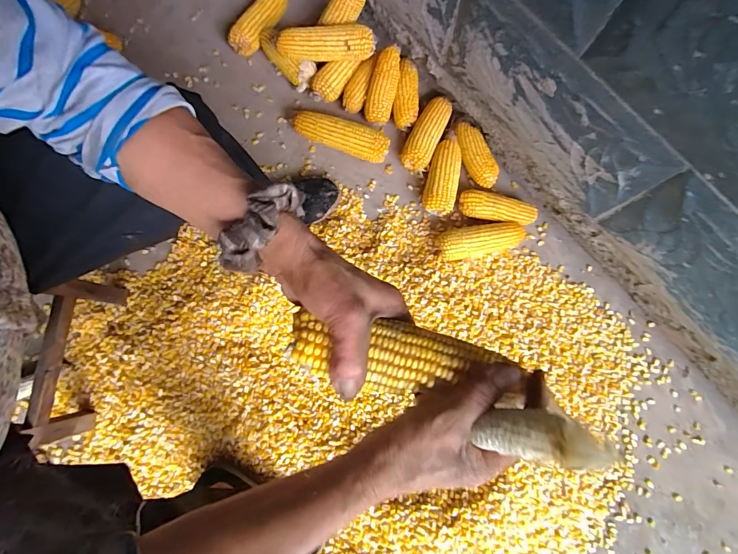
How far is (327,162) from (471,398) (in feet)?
2.147

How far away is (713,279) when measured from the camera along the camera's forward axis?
1.759ft

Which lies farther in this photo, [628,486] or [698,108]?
[628,486]

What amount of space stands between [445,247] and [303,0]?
2.328 feet

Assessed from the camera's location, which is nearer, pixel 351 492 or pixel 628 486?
pixel 351 492

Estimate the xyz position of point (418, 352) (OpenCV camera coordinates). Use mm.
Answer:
(35, 53, 266)

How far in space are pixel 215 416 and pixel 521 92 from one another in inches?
29.21

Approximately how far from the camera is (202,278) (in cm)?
72.5

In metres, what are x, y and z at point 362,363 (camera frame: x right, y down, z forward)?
(-0.004, 0.057, 0.249)

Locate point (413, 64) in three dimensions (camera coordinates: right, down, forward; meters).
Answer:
(0.092, -0.444, 0.791)

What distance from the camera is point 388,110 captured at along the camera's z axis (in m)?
0.772

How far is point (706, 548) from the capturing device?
681 mm

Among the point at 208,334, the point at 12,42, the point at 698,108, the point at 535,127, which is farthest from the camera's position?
the point at 208,334

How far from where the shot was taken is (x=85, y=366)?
2.302ft

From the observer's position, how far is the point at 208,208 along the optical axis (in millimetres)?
265

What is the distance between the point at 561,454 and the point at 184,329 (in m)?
0.643

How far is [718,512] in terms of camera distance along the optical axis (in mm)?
693

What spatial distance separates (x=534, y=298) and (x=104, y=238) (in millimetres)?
701

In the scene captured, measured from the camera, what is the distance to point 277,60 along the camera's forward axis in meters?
0.782

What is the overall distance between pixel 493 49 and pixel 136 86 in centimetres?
53.1

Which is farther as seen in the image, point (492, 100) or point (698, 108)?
point (492, 100)

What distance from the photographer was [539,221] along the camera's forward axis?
0.783 metres

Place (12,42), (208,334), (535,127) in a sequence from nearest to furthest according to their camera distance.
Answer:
(12,42)
(535,127)
(208,334)
